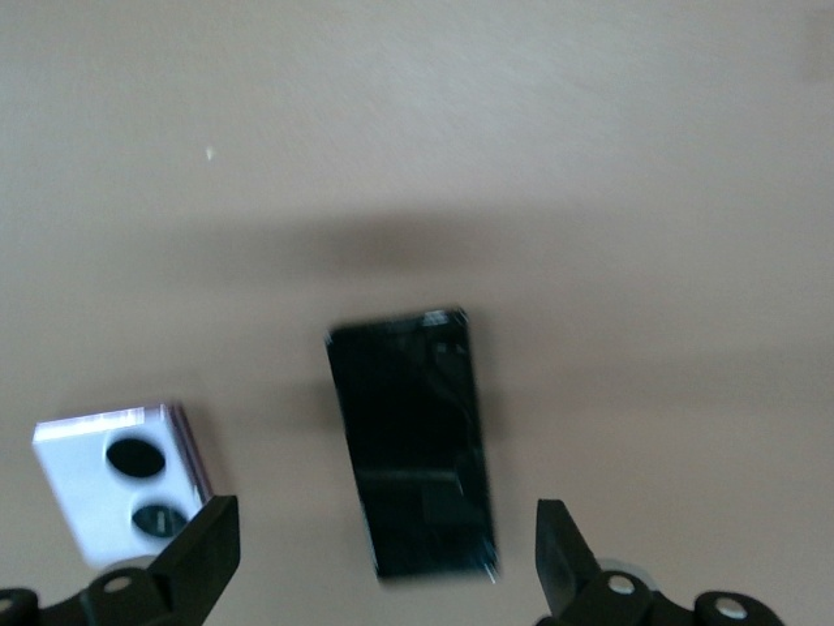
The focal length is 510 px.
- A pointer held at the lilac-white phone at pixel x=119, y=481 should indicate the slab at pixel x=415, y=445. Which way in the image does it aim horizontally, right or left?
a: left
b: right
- b: right
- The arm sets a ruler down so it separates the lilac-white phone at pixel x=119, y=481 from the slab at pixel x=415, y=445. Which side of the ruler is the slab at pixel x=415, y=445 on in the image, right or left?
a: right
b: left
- a: right
